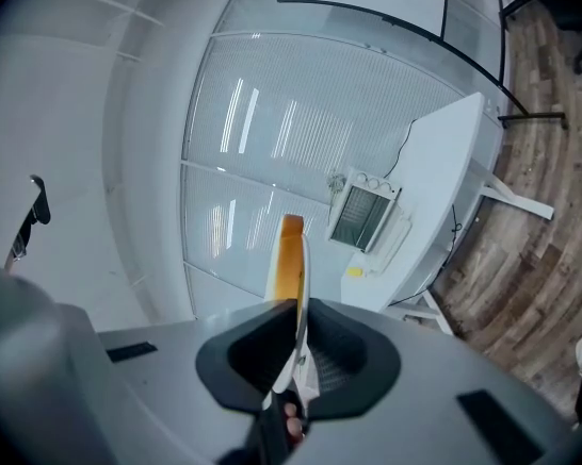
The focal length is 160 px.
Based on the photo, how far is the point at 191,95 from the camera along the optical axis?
0.984m

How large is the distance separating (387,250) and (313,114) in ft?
2.994

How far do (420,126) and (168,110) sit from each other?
199.0 cm

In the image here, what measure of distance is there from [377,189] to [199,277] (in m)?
2.062

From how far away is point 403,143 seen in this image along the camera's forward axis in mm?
780

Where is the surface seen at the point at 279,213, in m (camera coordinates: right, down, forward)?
(-0.085, -0.144, 1.205)

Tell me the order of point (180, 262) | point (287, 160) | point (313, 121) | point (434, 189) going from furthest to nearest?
point (180, 262) > point (287, 160) > point (313, 121) > point (434, 189)

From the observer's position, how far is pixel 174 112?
1.075 m

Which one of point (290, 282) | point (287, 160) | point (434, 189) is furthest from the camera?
point (287, 160)

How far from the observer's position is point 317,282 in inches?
53.95

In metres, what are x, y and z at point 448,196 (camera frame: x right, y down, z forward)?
(0.453, -0.096, 0.339)

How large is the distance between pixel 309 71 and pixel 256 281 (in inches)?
70.68

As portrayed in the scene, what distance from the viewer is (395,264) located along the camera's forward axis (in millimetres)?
556

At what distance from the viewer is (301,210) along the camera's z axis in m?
1.147

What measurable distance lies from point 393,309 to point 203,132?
1903 mm

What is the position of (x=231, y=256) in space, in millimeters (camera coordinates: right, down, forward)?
(-576, 243, 1531)

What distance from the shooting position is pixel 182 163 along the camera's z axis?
1255 millimetres

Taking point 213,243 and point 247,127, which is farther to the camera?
point 213,243

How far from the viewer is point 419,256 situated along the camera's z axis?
0.434m

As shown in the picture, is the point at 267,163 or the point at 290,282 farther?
the point at 267,163

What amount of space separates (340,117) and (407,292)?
145.2cm

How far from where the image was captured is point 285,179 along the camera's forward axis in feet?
3.580

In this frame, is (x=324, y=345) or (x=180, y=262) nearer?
(x=324, y=345)
